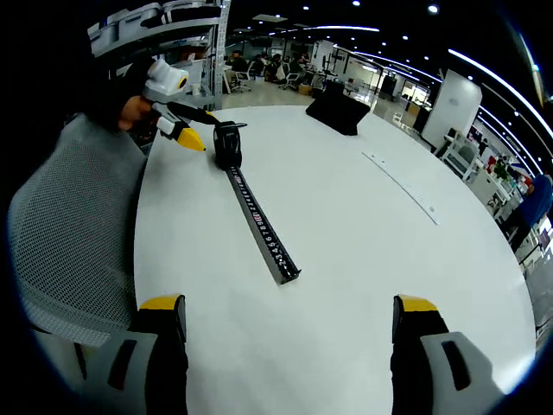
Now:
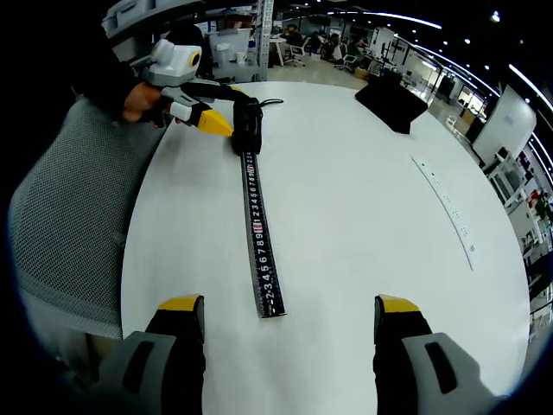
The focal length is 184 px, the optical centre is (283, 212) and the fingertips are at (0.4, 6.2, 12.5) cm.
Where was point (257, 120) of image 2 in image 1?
[238, 139]
